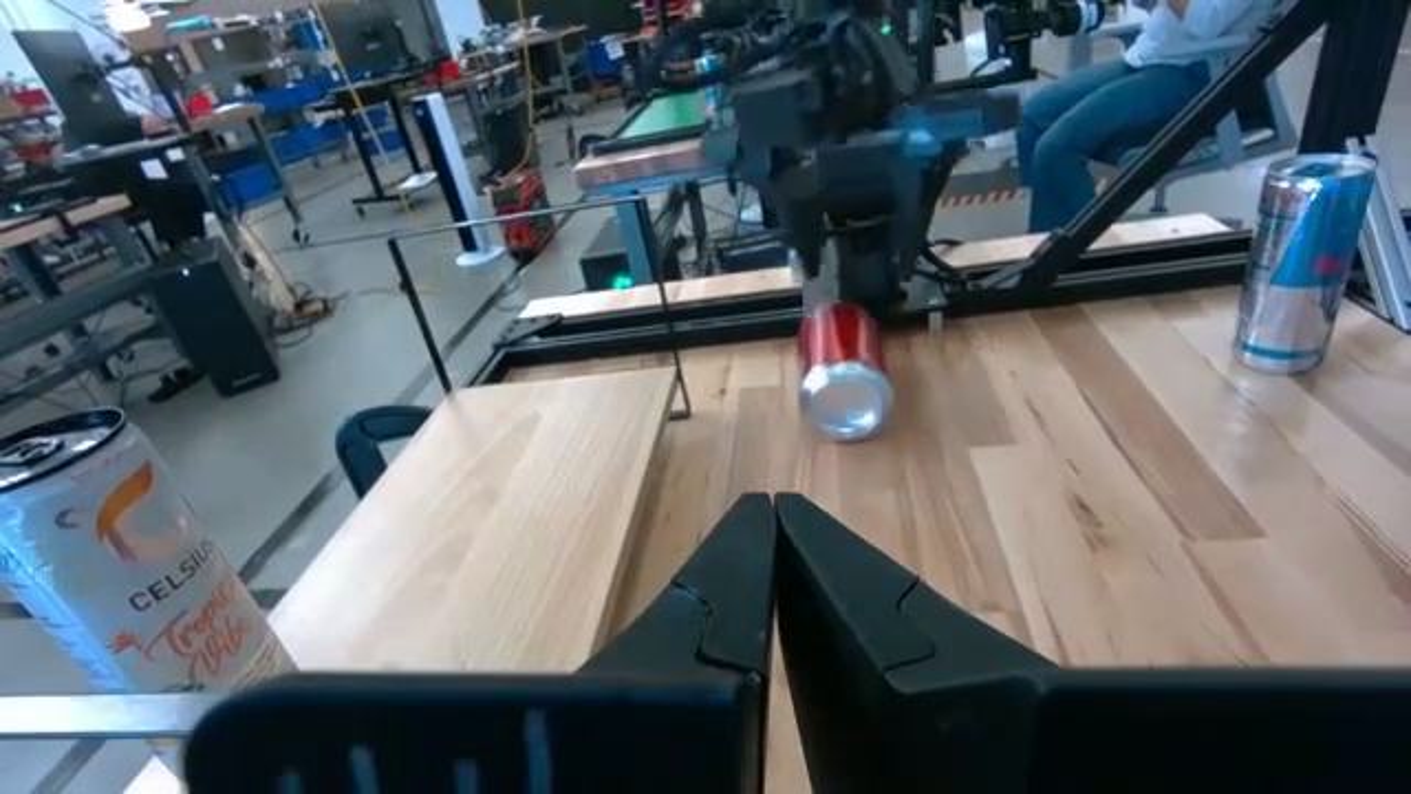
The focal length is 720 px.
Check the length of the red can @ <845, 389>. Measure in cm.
~10.1 cm
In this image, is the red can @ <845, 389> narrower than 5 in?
Yep
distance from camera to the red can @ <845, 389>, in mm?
~482 mm
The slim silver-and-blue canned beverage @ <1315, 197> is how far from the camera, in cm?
~42.6 cm
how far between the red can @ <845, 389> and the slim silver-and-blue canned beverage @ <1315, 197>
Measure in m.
~0.302 m
